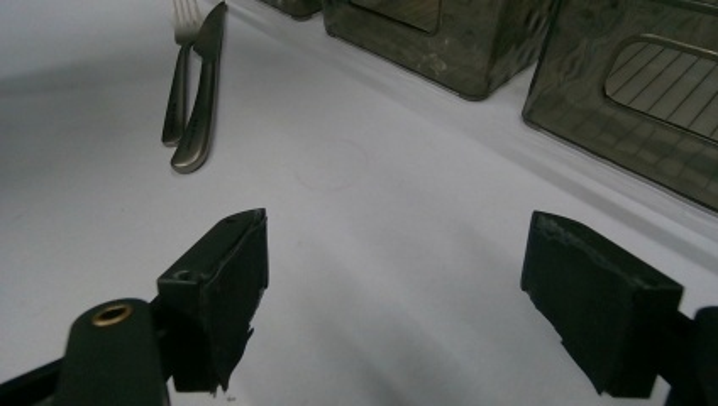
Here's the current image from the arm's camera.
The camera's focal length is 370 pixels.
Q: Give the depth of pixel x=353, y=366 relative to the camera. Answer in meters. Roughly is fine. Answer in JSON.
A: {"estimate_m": 0.13}
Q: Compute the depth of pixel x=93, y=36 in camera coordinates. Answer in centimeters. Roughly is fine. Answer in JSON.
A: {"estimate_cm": 33}
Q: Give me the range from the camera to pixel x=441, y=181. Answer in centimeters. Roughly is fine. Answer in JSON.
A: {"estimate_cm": 18}
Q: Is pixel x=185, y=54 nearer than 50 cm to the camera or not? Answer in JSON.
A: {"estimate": true}
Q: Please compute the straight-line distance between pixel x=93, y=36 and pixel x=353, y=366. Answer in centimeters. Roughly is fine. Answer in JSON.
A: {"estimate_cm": 37}
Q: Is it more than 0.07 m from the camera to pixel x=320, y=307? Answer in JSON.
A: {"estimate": true}
